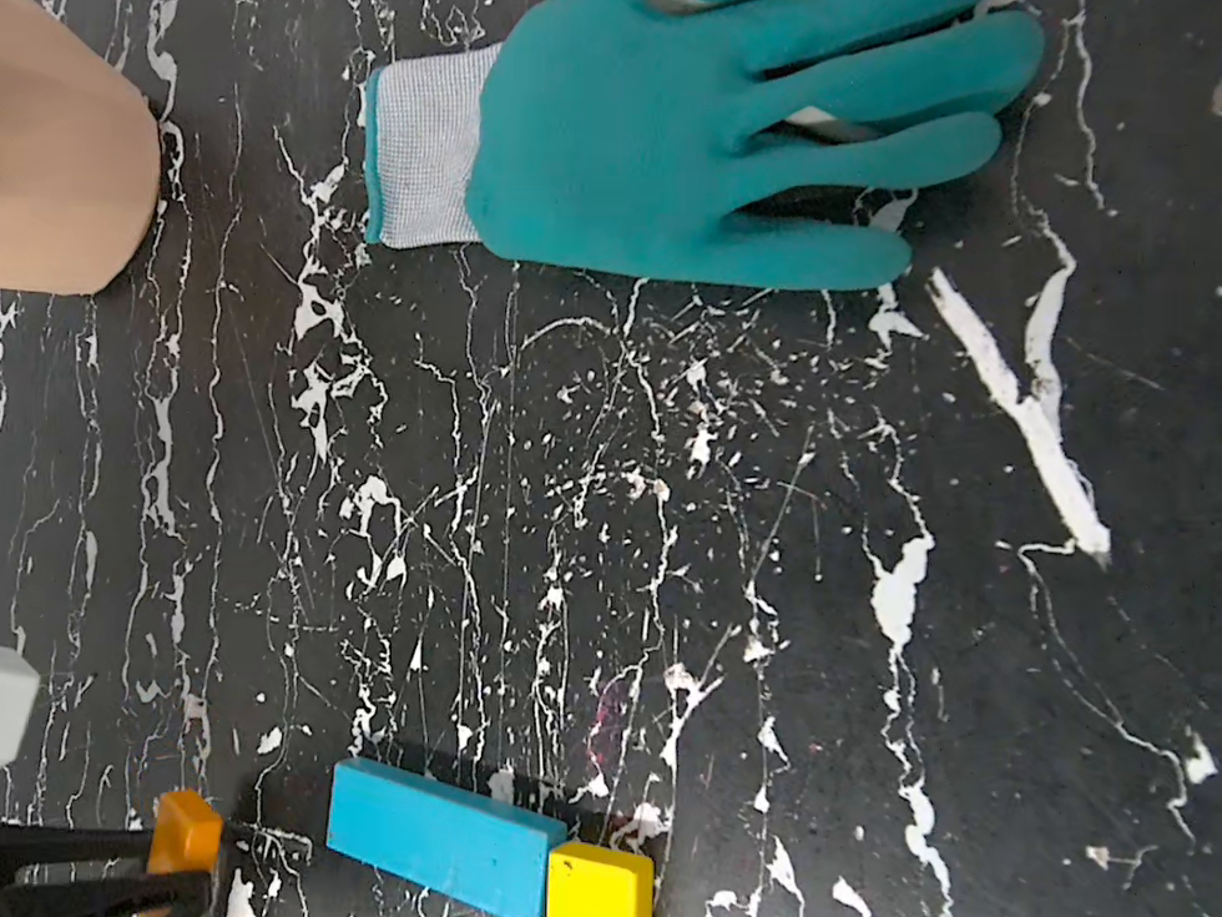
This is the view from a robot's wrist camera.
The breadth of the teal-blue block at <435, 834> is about 3.4 cm.
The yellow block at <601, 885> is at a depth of 25.4 cm.
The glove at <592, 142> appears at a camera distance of 26.8 cm.
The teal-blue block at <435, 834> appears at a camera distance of 28.8 cm.
